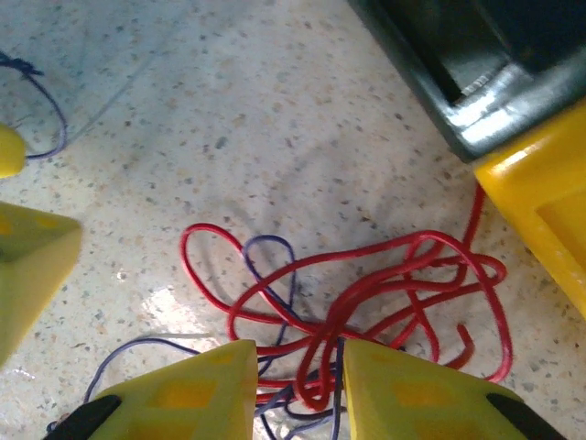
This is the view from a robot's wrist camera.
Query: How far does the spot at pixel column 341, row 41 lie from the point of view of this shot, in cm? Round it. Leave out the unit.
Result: 13
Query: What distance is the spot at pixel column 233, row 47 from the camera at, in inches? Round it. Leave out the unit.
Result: 5
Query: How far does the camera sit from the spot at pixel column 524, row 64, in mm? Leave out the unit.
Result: 76
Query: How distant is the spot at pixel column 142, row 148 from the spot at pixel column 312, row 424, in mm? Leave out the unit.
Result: 128
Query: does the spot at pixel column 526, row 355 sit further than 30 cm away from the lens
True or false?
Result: false
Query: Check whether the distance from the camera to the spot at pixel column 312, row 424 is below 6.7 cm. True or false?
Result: false
